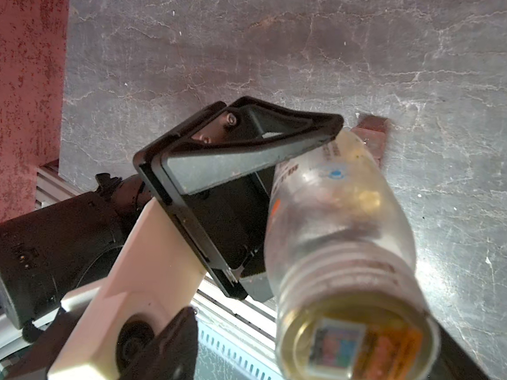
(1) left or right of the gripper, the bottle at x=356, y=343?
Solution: right
